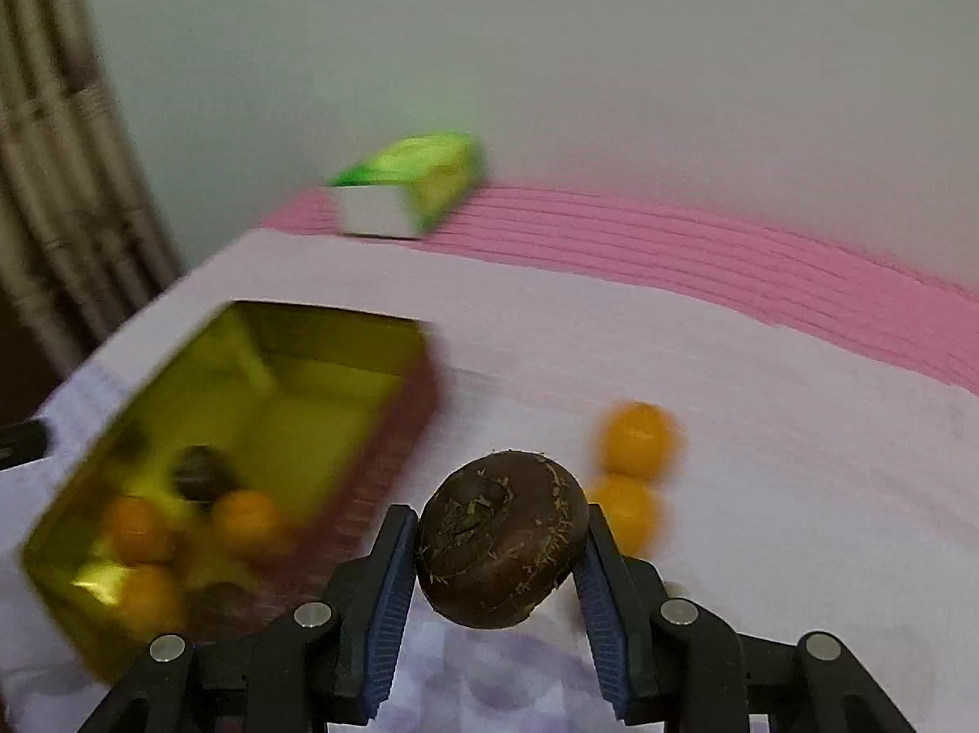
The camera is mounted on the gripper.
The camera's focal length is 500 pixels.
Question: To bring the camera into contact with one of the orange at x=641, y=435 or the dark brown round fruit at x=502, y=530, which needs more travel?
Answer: The orange.

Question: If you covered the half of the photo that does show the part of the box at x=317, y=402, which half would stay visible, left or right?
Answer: Right.

